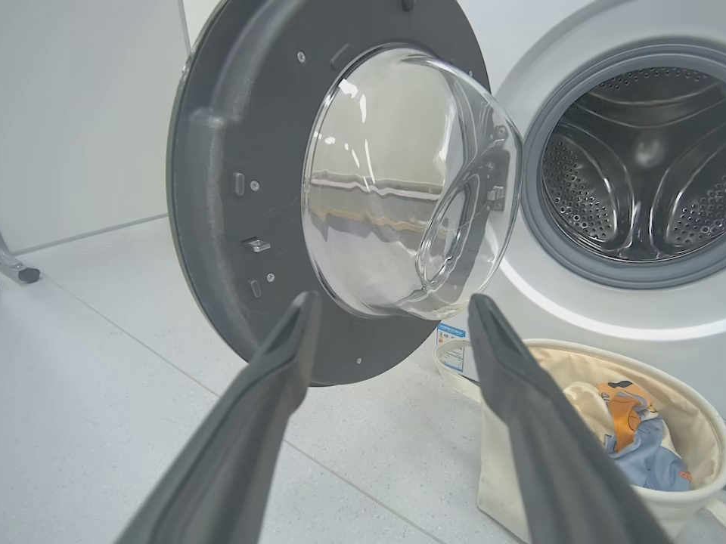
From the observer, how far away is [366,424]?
0.77 metres

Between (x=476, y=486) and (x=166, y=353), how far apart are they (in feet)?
2.80

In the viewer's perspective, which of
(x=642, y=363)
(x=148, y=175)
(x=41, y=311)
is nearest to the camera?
(x=642, y=363)

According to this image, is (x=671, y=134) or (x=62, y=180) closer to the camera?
(x=671, y=134)

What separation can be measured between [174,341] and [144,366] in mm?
109

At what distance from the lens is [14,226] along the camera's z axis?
1.55 meters

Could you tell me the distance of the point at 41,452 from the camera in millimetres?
784

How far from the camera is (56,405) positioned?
90.4 centimetres

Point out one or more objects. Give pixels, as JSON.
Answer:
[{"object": "blue sticker", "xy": [451, 357]}]

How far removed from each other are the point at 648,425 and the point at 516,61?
1.836 ft

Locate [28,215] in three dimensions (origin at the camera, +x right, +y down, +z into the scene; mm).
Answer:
(-1323, -224, 1566)

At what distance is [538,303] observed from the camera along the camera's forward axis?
2.084ft

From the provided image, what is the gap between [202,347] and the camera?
1.07 meters

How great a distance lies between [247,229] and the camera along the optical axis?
0.29 metres

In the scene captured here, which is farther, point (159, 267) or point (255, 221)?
point (159, 267)

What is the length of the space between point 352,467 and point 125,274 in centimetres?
130.3

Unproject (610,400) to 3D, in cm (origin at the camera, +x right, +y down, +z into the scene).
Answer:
(32.8, 17.2, 45.6)

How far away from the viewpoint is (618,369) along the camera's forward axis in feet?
1.83
